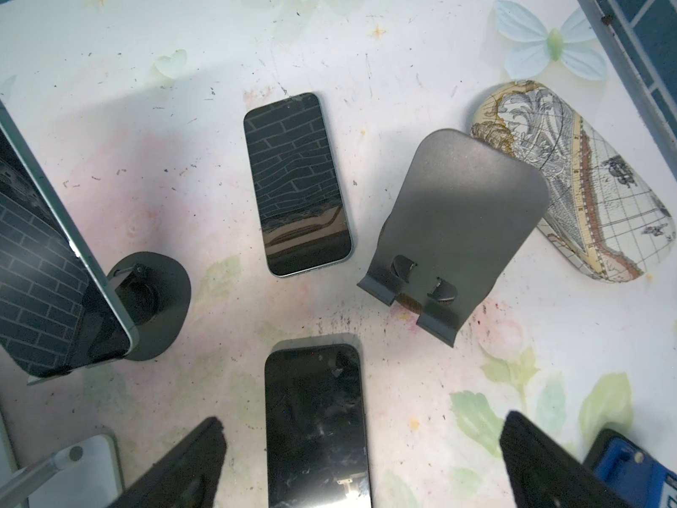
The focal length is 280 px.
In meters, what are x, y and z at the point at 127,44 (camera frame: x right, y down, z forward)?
(-0.219, -0.204, 0.326)

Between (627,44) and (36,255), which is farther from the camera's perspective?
(627,44)

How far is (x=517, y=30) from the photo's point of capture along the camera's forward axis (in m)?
0.26

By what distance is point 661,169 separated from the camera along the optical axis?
21.2 centimetres

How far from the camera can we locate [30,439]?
0.24m

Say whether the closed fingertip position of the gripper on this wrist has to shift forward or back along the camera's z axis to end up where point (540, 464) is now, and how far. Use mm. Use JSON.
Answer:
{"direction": "back", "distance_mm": 31}

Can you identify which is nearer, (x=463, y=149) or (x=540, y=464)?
(x=540, y=464)

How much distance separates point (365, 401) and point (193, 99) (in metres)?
0.30

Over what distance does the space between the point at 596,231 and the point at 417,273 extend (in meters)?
0.13

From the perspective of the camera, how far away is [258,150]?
26.2cm

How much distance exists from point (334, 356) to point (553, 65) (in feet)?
0.99

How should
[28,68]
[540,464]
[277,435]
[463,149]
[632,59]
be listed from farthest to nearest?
[28,68] → [632,59] → [277,435] → [463,149] → [540,464]

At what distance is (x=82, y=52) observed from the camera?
33.2cm

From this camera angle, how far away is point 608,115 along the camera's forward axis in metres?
0.23

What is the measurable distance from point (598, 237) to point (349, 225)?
6.88 inches

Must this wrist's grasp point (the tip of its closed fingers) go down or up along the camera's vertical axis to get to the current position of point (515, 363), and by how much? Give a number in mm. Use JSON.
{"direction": "down", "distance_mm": 20}

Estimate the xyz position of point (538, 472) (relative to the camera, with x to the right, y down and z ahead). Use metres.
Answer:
(0.047, 0.048, 0.062)

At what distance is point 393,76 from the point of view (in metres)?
0.27

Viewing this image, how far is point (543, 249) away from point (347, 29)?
0.26 meters

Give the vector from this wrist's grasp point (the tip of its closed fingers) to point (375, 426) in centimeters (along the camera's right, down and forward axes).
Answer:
(2.2, 6.3, 11.1)

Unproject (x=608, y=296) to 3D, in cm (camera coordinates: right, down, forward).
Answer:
(20.1, 3.0, 19.7)

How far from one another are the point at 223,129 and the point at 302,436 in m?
0.26

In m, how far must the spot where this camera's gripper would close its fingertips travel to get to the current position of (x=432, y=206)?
0.11

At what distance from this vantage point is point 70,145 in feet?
1.00

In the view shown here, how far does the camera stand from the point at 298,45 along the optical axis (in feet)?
0.96

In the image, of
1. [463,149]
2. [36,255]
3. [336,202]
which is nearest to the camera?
[463,149]

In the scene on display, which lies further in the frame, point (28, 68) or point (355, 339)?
point (28, 68)
